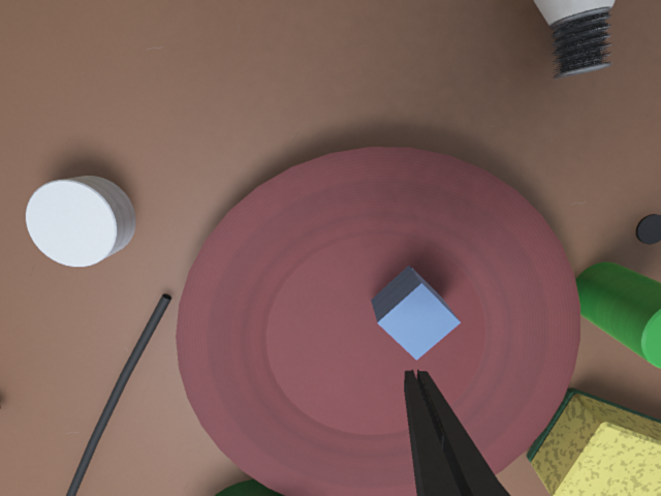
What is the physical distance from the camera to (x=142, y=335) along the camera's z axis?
10.11 inches

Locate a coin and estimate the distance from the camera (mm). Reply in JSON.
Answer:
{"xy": [649, 229], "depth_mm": 247}

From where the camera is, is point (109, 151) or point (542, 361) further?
point (542, 361)

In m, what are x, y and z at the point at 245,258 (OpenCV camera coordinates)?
(-0.050, 0.006, 0.237)

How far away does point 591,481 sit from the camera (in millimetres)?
252

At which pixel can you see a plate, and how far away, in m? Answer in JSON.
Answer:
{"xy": [320, 343], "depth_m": 0.262}

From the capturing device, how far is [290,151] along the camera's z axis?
0.766ft

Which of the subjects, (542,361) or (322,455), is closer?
(542,361)

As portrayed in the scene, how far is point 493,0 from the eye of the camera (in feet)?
0.70

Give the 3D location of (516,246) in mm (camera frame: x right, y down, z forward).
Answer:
(109, -1, 236)

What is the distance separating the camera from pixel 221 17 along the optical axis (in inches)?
8.46

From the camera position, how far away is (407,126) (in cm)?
23.1

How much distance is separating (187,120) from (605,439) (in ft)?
1.02

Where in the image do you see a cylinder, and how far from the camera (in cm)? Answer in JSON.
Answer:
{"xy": [623, 307], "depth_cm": 21.5}

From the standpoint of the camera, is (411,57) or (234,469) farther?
(234,469)

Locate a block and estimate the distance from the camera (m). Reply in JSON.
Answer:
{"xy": [413, 313], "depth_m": 0.222}

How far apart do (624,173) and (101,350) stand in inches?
13.63

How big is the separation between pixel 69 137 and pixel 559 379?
330 mm

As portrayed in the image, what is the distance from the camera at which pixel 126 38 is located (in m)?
0.22

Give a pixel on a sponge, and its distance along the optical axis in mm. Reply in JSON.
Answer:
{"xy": [598, 450], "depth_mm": 246}

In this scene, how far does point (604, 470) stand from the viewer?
0.821ft

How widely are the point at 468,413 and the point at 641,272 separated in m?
0.14
